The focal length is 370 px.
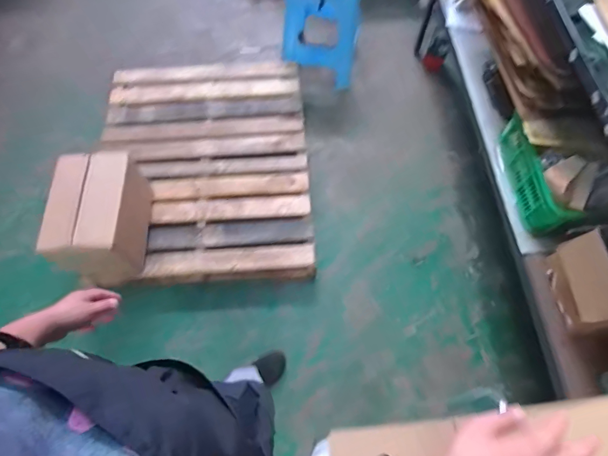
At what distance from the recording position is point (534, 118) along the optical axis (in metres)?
1.06

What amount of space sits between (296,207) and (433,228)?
564mm

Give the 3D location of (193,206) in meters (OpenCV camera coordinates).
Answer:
(-0.420, -0.083, 1.414)

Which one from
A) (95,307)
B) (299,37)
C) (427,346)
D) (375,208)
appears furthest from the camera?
(299,37)

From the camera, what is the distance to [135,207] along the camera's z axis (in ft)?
4.58

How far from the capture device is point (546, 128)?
1.06 metres

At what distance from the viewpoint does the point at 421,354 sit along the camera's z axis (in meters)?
1.28

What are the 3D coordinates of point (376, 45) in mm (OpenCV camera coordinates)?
(378, -952, 1949)

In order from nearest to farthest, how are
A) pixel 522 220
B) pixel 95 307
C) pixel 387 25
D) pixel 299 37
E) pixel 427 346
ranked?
pixel 95 307 → pixel 522 220 → pixel 427 346 → pixel 299 37 → pixel 387 25

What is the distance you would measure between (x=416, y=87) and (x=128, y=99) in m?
1.33

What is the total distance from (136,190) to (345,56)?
1110 millimetres

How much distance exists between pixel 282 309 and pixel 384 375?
408 millimetres

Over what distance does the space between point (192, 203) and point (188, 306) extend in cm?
38.4

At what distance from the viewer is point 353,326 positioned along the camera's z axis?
51.13 inches

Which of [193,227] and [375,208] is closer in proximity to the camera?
[193,227]

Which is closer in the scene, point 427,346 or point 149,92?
point 427,346

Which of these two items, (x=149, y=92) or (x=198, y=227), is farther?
(x=149, y=92)

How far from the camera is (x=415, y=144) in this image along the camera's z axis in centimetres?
169.7

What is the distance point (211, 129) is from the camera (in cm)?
155.0

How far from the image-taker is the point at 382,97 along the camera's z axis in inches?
72.15

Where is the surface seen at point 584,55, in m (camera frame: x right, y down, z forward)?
(0.621, -0.382, 0.826)

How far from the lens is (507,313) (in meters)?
1.35

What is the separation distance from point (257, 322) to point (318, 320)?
0.699ft
